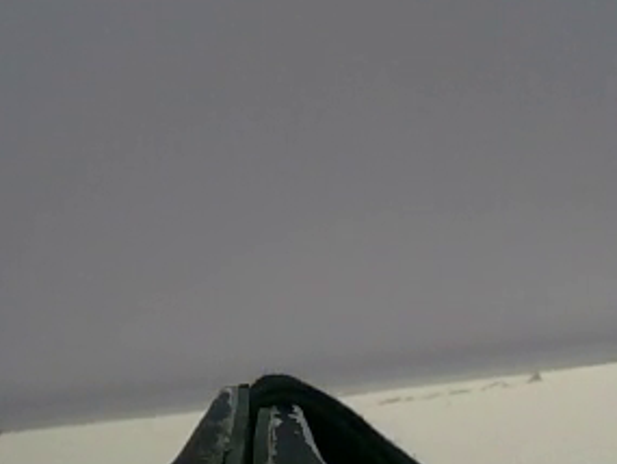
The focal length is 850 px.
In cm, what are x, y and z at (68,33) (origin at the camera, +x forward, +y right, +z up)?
(64.2, -18.2, 15.0)

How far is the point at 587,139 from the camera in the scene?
77.3 cm

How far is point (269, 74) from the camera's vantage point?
68.6 cm

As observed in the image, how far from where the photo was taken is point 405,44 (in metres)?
0.689

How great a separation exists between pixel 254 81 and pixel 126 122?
0.360 ft

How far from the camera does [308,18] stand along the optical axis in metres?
0.664

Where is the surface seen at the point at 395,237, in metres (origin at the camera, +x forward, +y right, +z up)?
(0.803, 0.082, -0.006)

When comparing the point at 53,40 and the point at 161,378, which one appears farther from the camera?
the point at 161,378

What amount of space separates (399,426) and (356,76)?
1.181 ft

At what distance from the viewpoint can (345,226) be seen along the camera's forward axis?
78.7 centimetres

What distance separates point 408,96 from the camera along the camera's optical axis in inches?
28.26

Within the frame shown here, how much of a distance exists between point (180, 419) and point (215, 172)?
10.89 inches

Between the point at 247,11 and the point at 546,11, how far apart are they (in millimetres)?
244

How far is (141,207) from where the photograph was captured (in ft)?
2.428

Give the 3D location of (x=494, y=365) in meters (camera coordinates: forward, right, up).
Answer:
(0.916, 0.203, -0.145)

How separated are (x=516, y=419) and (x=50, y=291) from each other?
47.6cm

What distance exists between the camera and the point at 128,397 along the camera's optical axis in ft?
2.854

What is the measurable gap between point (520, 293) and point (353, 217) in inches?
8.37

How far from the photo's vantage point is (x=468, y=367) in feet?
2.997

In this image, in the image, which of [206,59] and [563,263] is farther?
[563,263]
